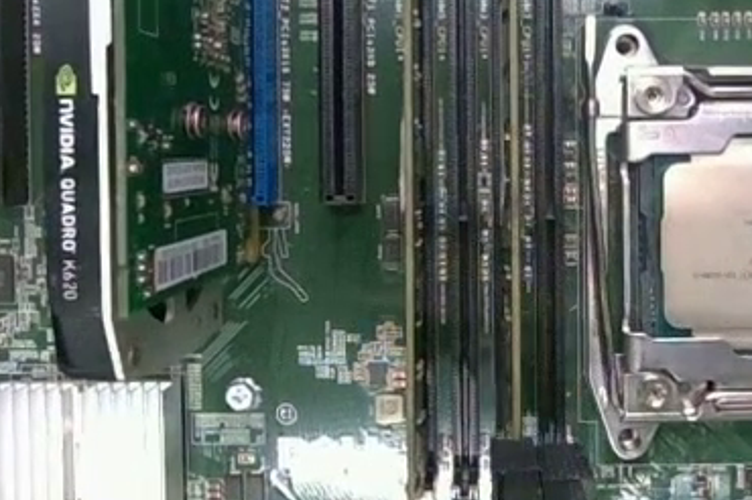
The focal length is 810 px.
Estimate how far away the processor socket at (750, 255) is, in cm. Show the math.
Real size ≈ 8.2 cm
Opposite edges: (750, 68), (750, 417)
Size in pixels = 417 - 68 = 349 px
Depth = focal length · real size / size in pixels = 810 · 8.2 / 349 = 19.0 cm
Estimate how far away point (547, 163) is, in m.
0.191
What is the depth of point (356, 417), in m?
0.194
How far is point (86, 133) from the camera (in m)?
0.124
